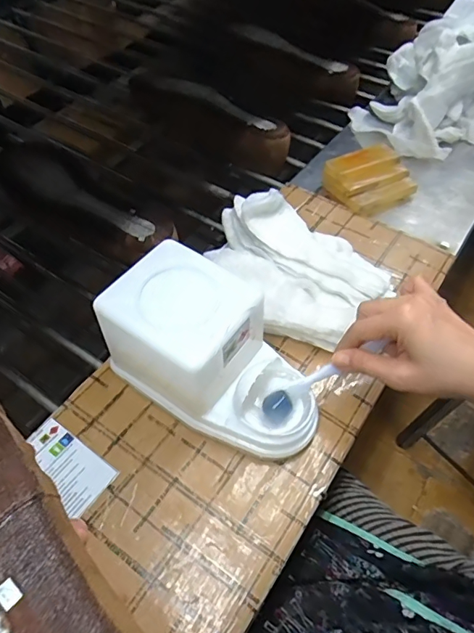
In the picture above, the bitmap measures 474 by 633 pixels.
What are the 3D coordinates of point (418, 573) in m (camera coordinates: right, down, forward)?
(0.162, 0.229, 0.408)

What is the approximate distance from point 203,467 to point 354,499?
0.219 metres

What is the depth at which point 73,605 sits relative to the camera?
132mm

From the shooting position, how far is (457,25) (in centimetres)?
64.6

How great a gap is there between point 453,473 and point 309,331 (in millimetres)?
942

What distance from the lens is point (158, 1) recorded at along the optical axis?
1.144 m

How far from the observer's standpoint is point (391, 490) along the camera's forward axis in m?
1.169

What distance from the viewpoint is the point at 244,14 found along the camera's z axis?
120.2 centimetres

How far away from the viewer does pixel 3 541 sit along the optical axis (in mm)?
143

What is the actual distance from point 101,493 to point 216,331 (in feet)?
0.539

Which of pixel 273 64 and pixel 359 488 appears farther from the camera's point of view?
pixel 273 64

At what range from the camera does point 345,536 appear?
0.468 m

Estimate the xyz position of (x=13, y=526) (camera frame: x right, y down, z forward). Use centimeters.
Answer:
(-7.1, 6.7, 14.6)

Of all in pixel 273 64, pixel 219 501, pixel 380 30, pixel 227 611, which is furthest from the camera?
pixel 380 30

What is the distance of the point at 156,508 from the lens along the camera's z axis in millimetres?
366

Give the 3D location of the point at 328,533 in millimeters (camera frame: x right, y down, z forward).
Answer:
(96, 228, 480)

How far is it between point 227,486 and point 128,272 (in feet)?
0.640

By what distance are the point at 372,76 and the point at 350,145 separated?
0.297m

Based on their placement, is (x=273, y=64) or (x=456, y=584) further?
(x=273, y=64)

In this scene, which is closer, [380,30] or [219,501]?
[219,501]

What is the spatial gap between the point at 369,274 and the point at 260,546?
29.5cm

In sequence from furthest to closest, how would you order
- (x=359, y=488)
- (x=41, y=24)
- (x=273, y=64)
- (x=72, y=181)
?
(x=41, y=24), (x=273, y=64), (x=72, y=181), (x=359, y=488)

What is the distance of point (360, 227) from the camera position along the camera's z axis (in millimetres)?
571
